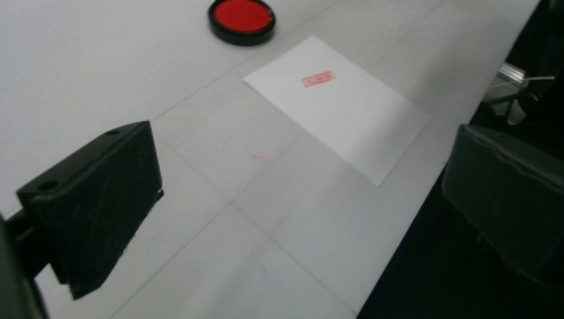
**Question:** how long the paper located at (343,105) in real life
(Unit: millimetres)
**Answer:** 147 millimetres.

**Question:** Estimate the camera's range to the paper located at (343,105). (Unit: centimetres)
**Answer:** 26.6 centimetres.

